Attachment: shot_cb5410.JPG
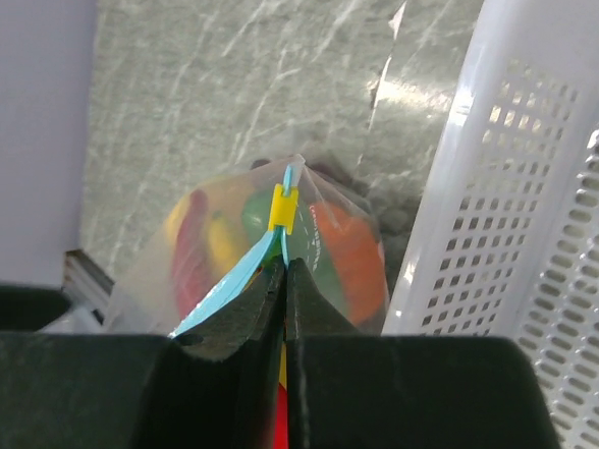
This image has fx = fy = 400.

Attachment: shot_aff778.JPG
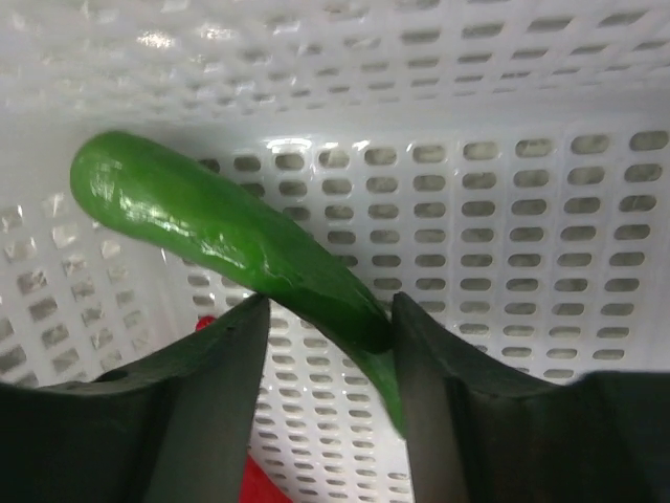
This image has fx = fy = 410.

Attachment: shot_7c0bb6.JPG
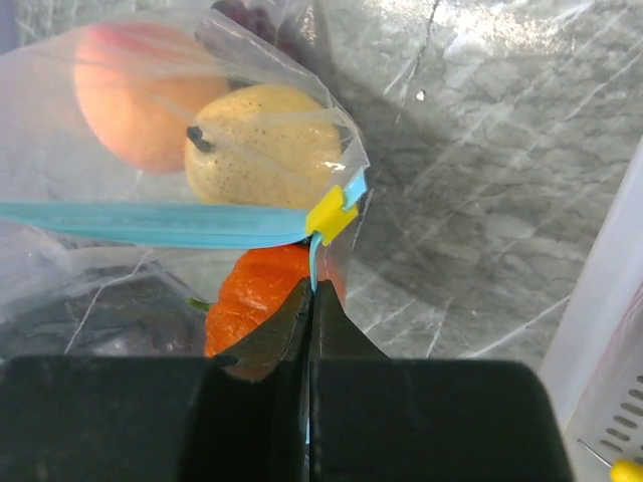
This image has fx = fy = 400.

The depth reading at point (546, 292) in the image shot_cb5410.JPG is two hundred forty-three millimetres.
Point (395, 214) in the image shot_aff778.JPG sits one hundred forty-three millimetres from the camera.
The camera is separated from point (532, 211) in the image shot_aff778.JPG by one hundred thirty-four millimetres.
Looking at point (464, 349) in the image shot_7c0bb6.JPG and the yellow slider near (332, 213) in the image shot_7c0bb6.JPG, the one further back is point (464, 349) in the image shot_7c0bb6.JPG.
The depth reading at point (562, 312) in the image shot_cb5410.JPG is two hundred thirty-eight millimetres.
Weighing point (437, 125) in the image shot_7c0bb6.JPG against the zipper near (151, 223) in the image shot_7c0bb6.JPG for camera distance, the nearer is the zipper near (151, 223) in the image shot_7c0bb6.JPG.
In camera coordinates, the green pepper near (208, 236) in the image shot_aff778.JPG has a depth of one hundred twenty-two millimetres.
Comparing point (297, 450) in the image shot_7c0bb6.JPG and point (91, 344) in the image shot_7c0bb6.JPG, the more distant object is point (91, 344) in the image shot_7c0bb6.JPG.
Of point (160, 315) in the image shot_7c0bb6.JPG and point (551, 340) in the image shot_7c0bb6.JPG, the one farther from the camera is point (160, 315) in the image shot_7c0bb6.JPG.
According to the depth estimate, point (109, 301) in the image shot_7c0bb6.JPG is four hundred thirty-two millimetres from the camera.
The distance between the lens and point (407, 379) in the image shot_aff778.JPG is one hundred five millimetres.
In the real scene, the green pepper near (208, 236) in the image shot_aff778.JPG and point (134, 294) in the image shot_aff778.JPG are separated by sixty-four millimetres, point to point.
